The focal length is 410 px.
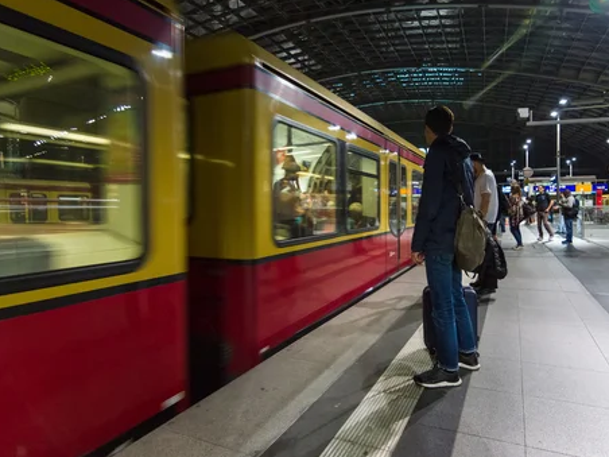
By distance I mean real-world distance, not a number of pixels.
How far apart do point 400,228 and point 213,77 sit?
5215mm

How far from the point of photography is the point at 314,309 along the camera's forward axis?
164 inches

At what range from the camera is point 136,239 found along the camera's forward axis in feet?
7.39

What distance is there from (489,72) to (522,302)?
2121 centimetres

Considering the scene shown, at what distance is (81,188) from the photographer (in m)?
2.10

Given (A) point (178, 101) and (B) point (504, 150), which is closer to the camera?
(A) point (178, 101)

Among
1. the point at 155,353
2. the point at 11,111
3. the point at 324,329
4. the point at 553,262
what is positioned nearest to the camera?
the point at 11,111

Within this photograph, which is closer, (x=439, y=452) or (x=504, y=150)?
(x=439, y=452)

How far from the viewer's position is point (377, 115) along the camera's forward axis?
1272 inches

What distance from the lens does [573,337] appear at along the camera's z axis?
3.96m

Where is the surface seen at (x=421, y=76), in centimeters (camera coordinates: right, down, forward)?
(708, -923, 2437)

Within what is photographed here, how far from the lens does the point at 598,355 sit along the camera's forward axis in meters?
3.49

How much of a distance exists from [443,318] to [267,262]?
1397 mm

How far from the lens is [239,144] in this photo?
308 cm

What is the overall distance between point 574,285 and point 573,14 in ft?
48.8

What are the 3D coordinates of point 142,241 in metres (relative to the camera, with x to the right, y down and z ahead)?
(-0.87, 0.07, 2.27)

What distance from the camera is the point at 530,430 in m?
2.37

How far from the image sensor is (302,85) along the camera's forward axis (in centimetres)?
381

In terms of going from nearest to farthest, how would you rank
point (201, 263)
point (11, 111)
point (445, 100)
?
1. point (11, 111)
2. point (201, 263)
3. point (445, 100)

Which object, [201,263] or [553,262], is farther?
[553,262]

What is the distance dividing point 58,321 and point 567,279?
7.44 m

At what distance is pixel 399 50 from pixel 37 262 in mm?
20925

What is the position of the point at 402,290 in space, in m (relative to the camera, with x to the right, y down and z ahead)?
(1.49, 0.94, 6.20)
